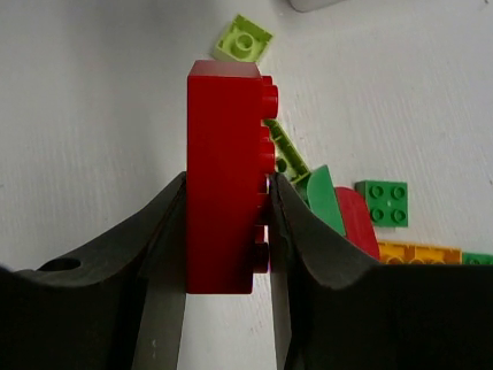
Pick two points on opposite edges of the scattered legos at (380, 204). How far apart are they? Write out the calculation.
Actual size ≈ 3.2 cm
Endpoints: (380, 180), (380, 226)
Apparent size = 226 − 180 = 46 px
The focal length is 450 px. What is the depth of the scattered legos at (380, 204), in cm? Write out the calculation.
Distance from the camera = focal length × actual size / apparent size = 450 × 3.2 / 46 = 31.3 cm
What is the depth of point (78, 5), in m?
0.330
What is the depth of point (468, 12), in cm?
37.5
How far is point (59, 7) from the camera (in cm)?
32.7
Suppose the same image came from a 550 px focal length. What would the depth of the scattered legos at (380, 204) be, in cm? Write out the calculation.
Distance from the camera = focal length × actual size / apparent size = 550 × 3.2 / 46 = 38.3 cm
